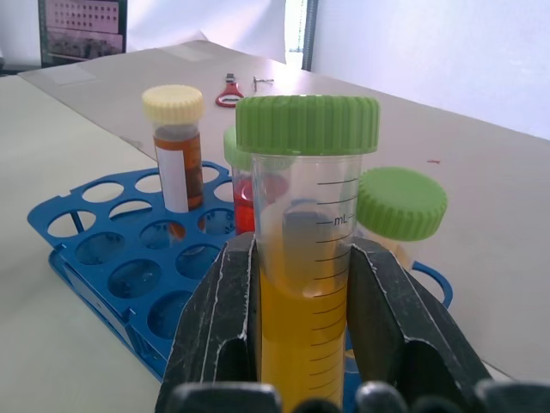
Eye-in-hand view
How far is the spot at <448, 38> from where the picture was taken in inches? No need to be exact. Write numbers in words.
Thirty inches
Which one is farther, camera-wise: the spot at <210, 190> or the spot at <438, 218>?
The spot at <210, 190>
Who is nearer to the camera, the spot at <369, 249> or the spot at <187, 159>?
The spot at <369, 249>
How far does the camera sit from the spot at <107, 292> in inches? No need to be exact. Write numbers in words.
Seven inches
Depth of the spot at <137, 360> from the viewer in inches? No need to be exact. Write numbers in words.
Eight inches
